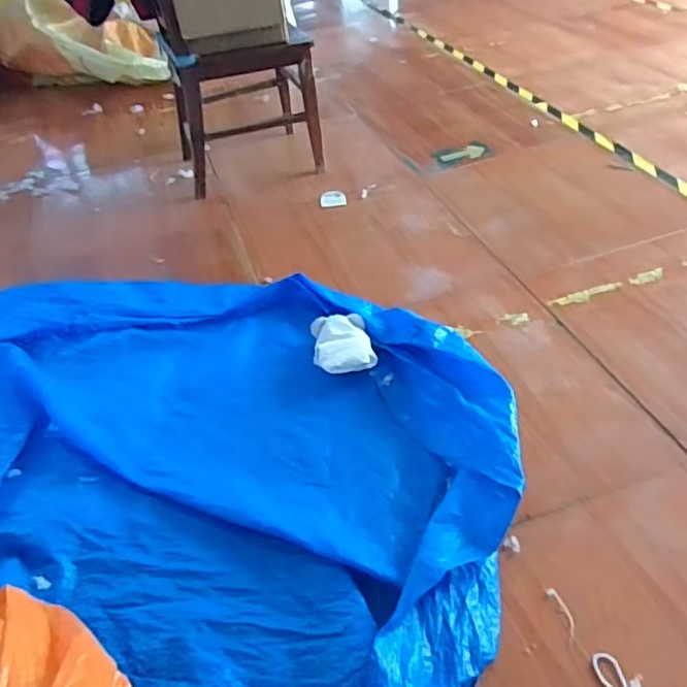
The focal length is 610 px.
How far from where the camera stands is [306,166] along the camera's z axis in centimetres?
228.0

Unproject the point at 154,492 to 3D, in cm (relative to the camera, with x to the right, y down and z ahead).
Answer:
(-33.7, 26.6, 109.5)

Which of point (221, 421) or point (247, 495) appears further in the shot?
point (221, 421)

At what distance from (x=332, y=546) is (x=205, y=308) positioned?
2.322 ft

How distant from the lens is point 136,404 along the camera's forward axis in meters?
1.25

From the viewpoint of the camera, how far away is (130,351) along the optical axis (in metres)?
1.37

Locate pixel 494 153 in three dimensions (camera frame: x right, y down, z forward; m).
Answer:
(0.478, -0.602, 1.944)

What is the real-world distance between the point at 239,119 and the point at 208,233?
89.1 centimetres

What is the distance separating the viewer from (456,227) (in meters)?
1.66

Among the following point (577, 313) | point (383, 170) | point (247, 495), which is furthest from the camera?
point (383, 170)

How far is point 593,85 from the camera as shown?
2.19m

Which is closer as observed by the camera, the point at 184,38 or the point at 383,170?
the point at 184,38

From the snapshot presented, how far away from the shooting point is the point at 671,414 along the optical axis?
3.681 feet

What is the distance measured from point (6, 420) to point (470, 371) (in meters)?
0.94

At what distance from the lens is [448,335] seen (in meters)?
1.23

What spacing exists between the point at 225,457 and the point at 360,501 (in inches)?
10.75

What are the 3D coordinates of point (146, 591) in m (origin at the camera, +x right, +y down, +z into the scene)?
(-0.308, 0.389, 0.964)

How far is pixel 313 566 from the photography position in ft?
3.15

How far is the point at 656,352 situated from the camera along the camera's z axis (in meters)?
1.25

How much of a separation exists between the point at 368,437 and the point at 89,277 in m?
0.94

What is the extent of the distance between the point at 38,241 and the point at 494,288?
51.94 inches

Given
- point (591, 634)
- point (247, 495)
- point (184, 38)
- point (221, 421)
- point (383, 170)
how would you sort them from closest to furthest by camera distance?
point (591, 634) < point (247, 495) < point (221, 421) < point (184, 38) < point (383, 170)

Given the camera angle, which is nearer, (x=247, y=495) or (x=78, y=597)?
(x=78, y=597)
